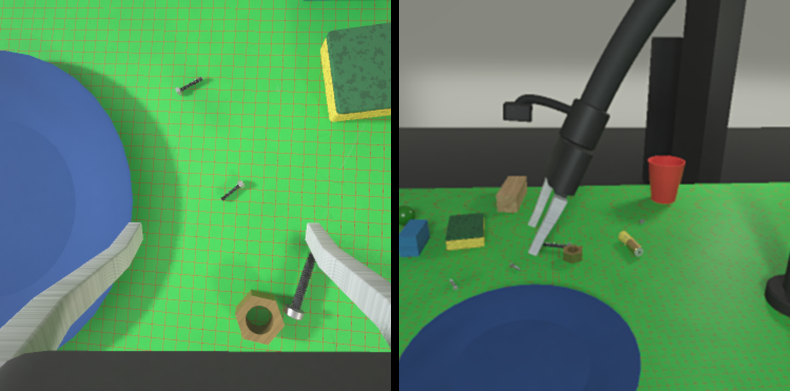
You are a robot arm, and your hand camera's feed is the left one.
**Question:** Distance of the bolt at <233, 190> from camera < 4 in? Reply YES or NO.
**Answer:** NO

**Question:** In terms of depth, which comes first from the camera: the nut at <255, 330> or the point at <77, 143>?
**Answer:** nut at <255, 330>

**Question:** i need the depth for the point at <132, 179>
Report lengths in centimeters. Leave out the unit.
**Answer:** 25.4

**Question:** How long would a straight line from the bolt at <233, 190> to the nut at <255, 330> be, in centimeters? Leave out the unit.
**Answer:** 10.8

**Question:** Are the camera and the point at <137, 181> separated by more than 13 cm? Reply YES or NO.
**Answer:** YES

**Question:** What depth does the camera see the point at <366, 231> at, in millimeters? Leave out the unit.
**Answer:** 216

